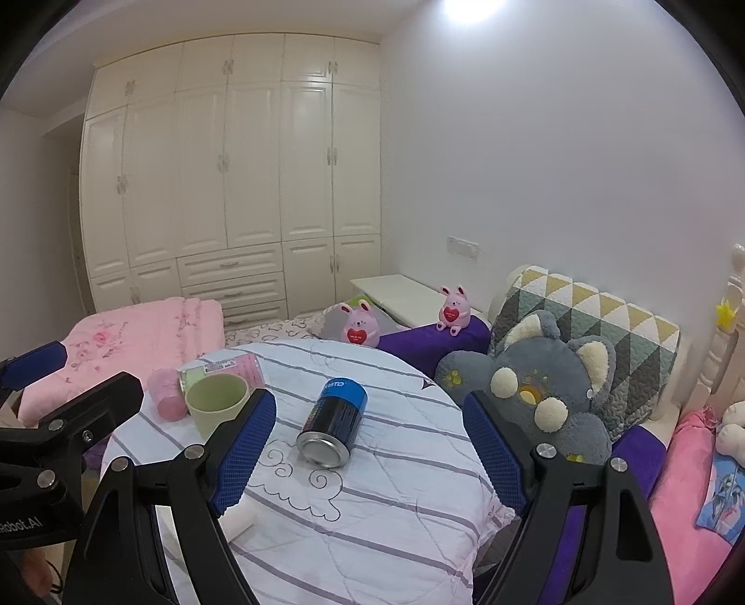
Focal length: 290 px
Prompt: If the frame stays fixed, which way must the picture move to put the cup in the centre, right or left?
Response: right

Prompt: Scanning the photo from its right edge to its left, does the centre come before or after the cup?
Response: before

